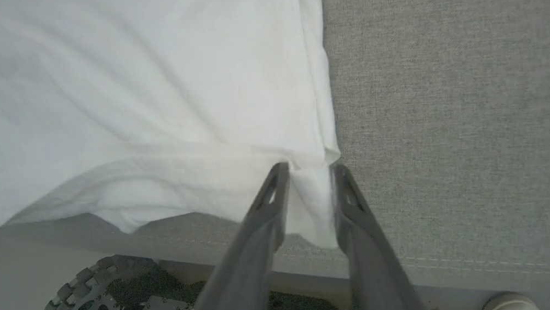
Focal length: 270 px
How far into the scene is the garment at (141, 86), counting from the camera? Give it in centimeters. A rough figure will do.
17
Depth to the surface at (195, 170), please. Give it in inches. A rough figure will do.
6
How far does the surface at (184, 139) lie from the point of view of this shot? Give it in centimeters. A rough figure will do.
16
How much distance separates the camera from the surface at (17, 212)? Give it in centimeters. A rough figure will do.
21
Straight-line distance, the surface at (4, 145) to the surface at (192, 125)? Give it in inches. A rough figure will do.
7
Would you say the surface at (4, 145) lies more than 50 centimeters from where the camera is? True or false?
false
